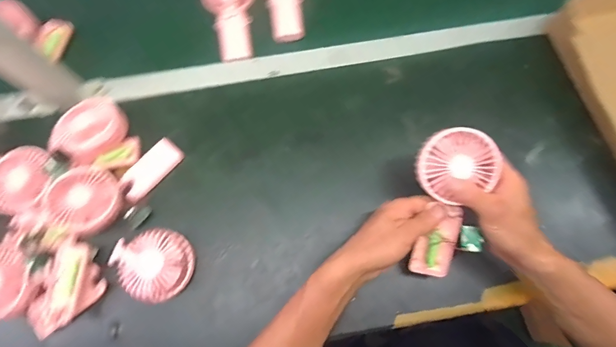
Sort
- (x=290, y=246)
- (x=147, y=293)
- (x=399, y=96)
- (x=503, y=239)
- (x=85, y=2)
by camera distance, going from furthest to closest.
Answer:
(x=85, y=2)
(x=399, y=96)
(x=290, y=246)
(x=147, y=293)
(x=503, y=239)

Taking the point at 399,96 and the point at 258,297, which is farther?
the point at 399,96

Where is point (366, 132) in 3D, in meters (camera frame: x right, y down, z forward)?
(0.089, -0.064, 0.551)

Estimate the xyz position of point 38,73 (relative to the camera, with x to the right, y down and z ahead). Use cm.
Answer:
(-36.8, -13.6, 48.7)

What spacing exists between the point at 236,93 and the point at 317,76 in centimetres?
12.6

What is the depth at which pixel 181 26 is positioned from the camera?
798 mm

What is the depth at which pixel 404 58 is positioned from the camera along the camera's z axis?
1.883 feet

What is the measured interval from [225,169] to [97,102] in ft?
0.70

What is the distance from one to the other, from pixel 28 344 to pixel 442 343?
1.870ft

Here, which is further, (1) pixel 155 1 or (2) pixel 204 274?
(1) pixel 155 1

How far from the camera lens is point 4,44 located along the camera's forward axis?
43.4 cm

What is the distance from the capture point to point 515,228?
1.288 ft

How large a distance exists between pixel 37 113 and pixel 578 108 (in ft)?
2.79

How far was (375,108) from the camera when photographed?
55.4 cm

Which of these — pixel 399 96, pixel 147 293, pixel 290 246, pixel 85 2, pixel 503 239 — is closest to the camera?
pixel 503 239

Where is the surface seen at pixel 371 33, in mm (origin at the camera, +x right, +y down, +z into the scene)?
(164, -364, 930)

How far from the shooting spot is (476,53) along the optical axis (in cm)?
57.7

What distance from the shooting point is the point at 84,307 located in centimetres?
45.5

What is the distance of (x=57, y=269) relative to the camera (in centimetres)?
47.3

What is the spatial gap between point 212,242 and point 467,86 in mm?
454

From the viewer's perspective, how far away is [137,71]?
2.539 ft

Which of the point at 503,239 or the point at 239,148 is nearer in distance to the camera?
the point at 503,239

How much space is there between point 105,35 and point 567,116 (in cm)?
86.0
